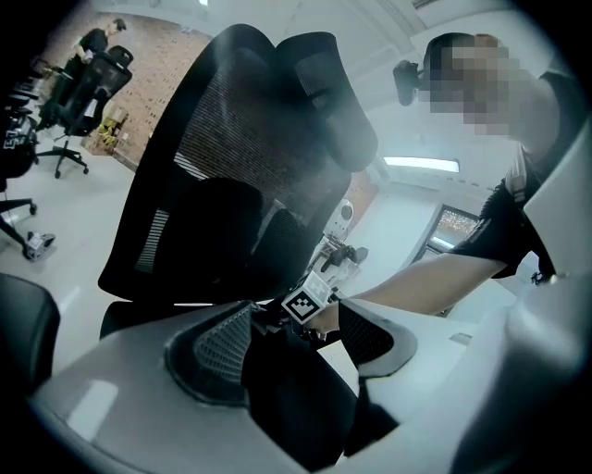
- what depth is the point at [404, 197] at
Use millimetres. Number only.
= 2425
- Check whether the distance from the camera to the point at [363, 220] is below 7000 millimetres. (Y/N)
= Y
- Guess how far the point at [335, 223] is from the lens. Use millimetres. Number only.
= 1757
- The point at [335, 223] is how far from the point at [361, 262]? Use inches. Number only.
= 53.1
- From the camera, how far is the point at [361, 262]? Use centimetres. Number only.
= 260.8
